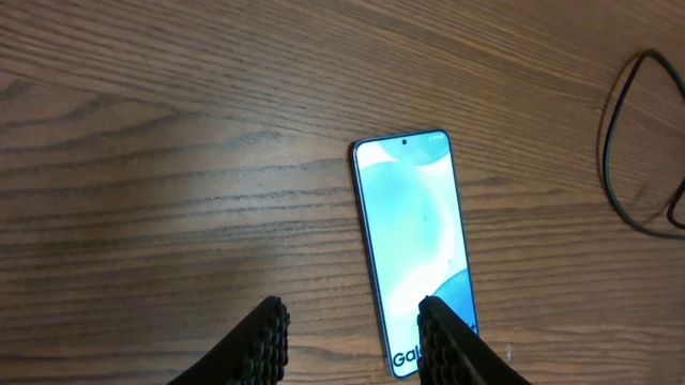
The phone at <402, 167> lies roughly 0.15 m from the fingertips.
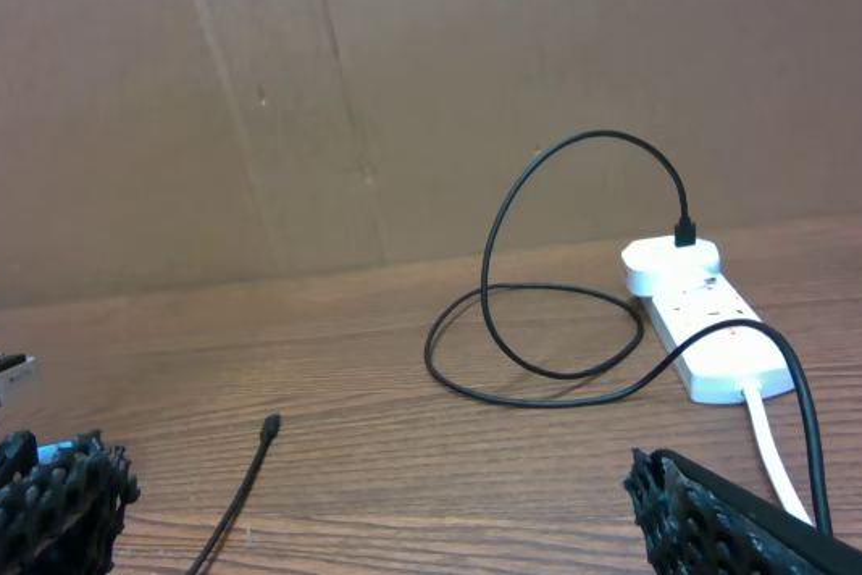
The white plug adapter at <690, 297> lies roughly 0.38 m from the fingertips.
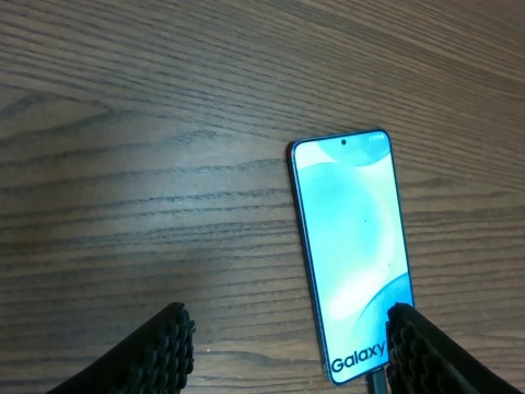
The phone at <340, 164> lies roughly 0.15 m from the fingertips.
